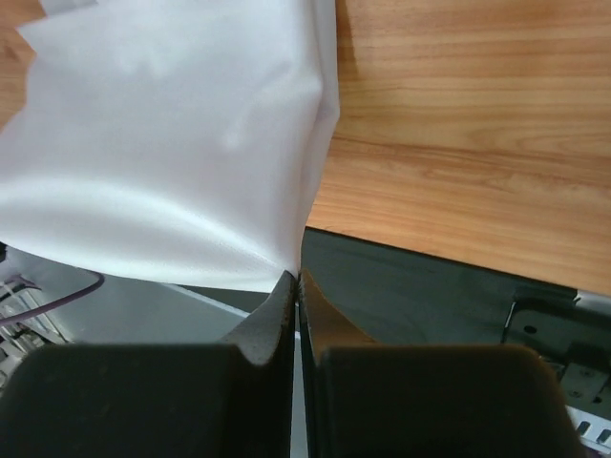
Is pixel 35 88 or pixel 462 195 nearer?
pixel 462 195

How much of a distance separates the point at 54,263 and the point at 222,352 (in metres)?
0.686

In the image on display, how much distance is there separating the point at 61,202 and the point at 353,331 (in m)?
0.189

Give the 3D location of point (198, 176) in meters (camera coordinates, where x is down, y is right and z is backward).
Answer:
(-0.024, -0.049, -0.175)

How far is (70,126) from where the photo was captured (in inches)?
8.85

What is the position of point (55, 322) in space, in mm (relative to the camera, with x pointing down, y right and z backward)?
(221, -567, -843)

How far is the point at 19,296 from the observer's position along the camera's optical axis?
2.423 feet

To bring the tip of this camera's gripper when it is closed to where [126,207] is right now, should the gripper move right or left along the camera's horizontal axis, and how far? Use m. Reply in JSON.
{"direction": "left", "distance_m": 0.086}

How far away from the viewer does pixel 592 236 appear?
16.8 cm

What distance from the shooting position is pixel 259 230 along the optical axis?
0.495 feet

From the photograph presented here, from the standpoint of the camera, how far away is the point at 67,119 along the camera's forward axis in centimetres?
22.9

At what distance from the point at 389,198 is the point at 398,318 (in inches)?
3.73

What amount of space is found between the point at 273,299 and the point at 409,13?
13.1cm

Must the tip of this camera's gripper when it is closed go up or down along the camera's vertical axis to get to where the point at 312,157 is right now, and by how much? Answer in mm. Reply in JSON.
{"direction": "up", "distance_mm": 52}

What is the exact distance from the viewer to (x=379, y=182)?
0.209 m

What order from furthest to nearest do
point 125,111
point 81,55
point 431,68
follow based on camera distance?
point 81,55 → point 125,111 → point 431,68

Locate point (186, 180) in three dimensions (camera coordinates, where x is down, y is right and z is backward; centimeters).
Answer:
(-2.2, -5.5, -17.6)

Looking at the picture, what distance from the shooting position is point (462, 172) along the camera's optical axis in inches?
7.15

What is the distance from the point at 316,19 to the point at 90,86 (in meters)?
0.158

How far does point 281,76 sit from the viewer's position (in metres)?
0.174

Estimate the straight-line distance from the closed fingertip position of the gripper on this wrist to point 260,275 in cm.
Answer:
1.7

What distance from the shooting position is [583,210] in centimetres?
16.3

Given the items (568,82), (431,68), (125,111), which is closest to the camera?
(568,82)

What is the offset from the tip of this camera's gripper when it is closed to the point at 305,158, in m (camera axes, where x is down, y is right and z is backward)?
(-0.051, 0.003, -0.017)

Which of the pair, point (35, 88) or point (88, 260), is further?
point (35, 88)

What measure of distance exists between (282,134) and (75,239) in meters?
0.125

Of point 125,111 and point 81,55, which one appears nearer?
point 125,111
